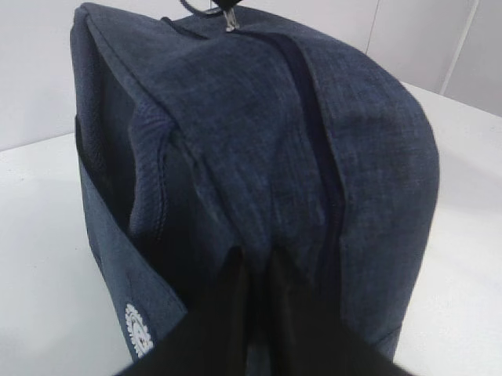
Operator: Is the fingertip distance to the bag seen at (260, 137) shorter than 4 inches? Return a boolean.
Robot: true
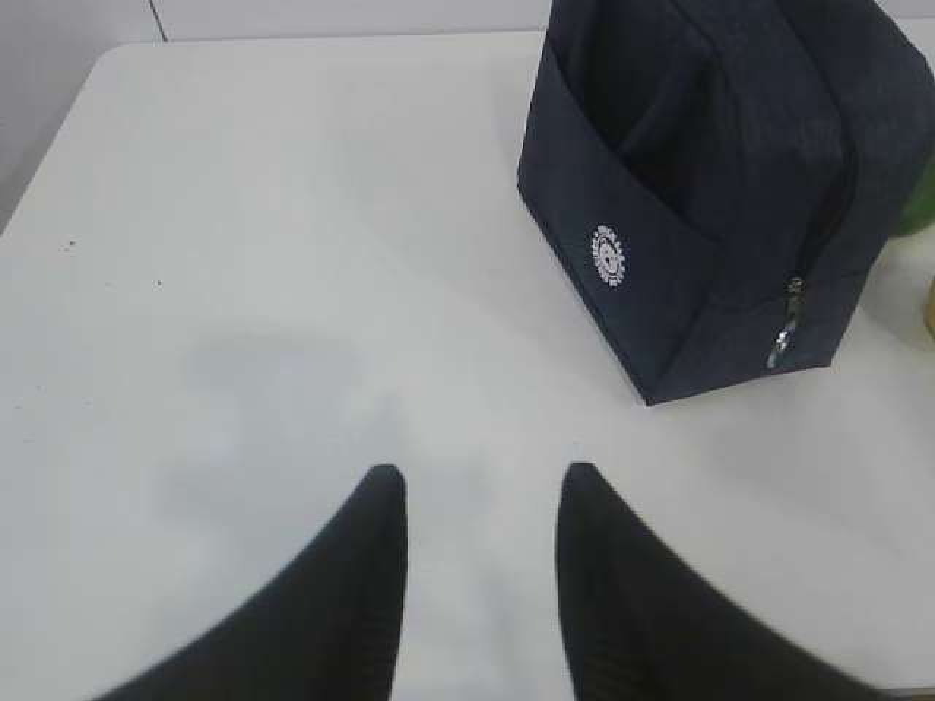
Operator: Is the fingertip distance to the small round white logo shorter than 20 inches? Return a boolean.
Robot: true
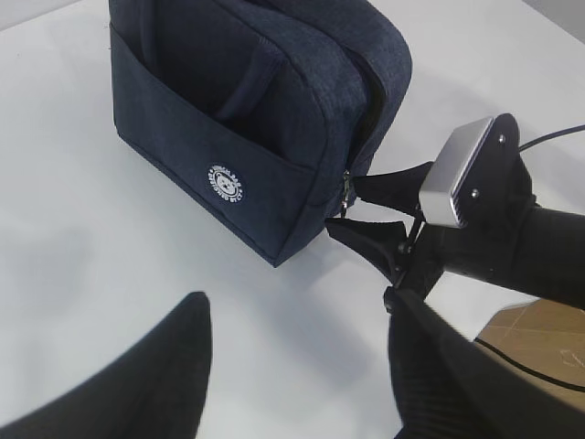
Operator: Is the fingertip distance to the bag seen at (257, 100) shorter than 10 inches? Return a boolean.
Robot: true
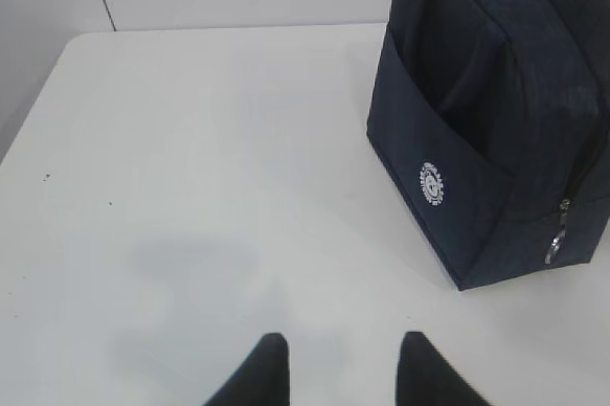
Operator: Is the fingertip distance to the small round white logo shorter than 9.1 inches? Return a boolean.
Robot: false
